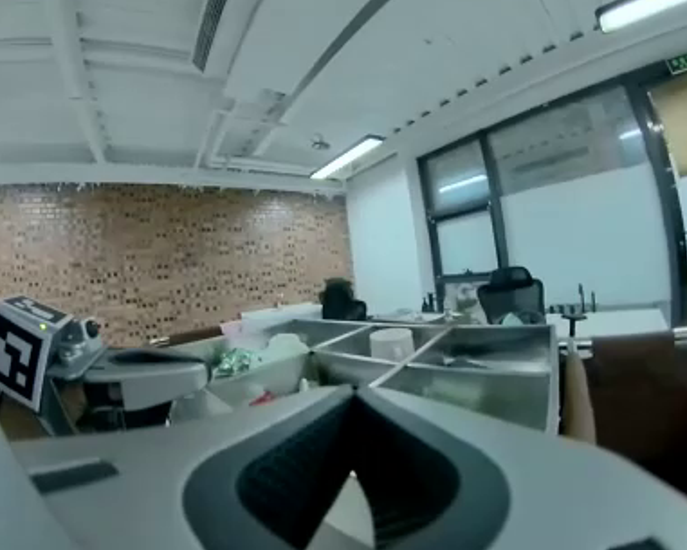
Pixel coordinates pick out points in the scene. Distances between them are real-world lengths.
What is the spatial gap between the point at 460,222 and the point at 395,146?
123.8 centimetres

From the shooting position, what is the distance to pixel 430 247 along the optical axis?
328.9 cm

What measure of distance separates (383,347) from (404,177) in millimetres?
3100

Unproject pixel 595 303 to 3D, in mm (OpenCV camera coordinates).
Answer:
(2295, 320, 1953)

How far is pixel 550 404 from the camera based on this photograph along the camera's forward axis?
213 millimetres

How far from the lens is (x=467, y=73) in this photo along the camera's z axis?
6.615ft

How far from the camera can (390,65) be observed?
1.915 m

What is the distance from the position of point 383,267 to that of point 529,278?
2075mm

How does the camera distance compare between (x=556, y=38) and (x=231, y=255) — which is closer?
(x=556, y=38)

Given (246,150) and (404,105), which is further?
(246,150)

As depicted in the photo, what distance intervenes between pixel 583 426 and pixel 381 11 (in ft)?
6.273

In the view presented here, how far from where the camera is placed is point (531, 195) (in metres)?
2.328

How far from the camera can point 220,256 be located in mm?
3342

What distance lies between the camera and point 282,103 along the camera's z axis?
2193 mm

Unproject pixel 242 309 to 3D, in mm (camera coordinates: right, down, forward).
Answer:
(-1319, 460, 3484)

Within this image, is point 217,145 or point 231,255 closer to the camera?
point 217,145

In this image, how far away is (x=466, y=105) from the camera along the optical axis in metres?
2.346

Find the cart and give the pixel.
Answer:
(484, 361)
